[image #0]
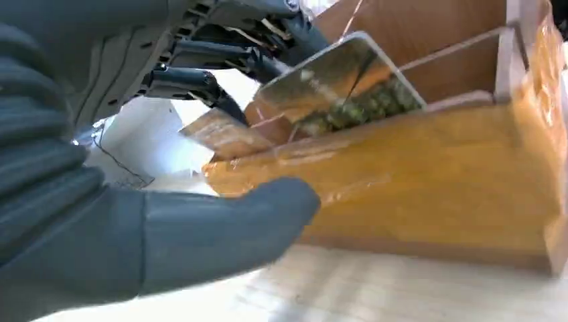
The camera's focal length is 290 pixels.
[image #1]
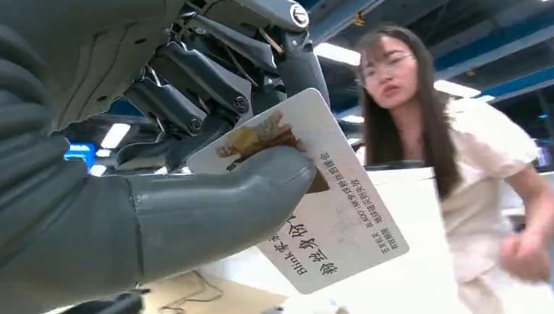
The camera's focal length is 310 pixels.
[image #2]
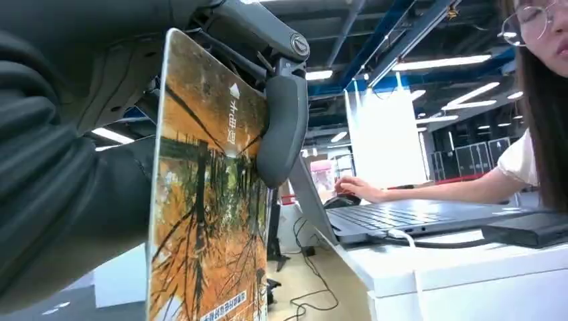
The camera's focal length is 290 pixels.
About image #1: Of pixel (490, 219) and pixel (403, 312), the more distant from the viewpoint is pixel (490, 219).
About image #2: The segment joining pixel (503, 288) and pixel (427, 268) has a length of 55 millimeters.
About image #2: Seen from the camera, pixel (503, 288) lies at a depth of 208 millimeters.
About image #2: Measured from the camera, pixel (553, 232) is 234 millimeters away.
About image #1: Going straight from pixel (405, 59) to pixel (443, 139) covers 201 millimeters.
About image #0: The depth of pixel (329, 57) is 92 millimeters.
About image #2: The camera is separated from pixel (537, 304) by 207 millimeters.
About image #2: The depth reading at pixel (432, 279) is 209 millimeters.
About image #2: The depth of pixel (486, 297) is 207 millimeters.
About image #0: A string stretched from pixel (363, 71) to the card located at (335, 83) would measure 11 millimeters.
